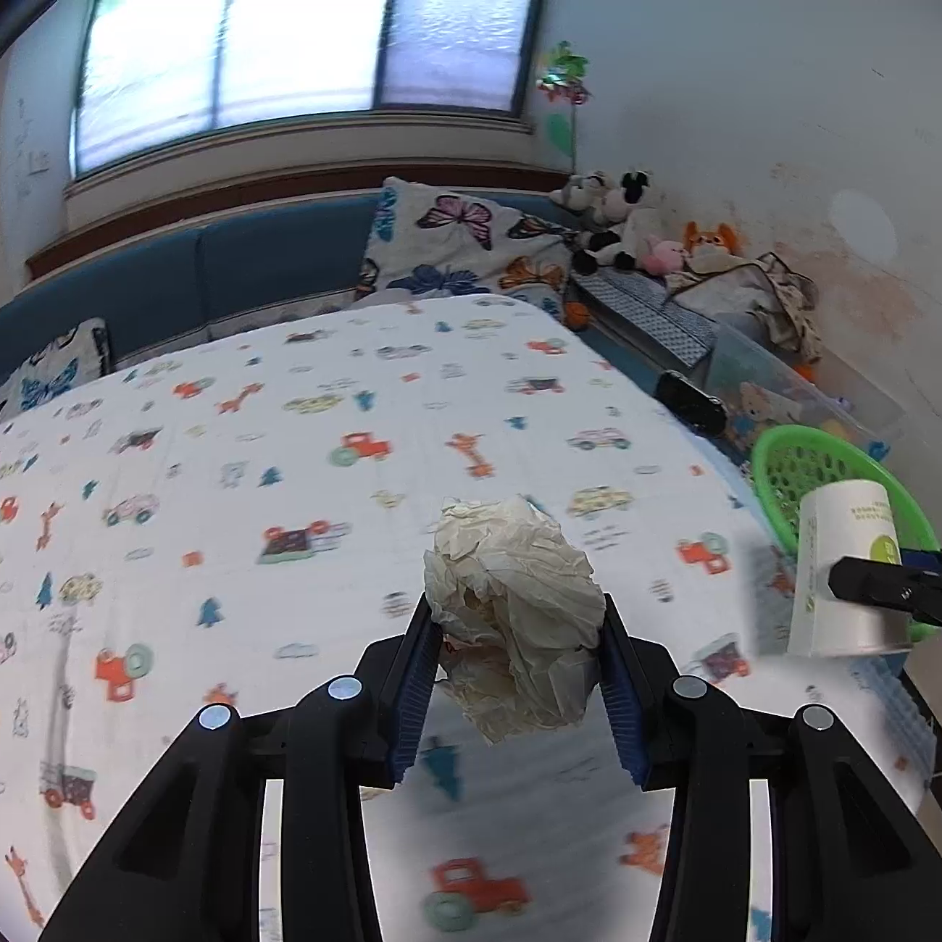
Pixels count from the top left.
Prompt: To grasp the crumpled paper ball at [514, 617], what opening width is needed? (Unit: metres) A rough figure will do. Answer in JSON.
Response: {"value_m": 0.04}

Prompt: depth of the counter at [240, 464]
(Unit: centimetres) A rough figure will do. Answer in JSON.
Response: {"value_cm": 28}

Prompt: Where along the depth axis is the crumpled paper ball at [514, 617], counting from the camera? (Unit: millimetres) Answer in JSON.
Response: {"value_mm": 91}

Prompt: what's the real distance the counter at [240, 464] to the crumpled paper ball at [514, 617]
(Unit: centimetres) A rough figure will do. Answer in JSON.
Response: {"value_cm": 28}

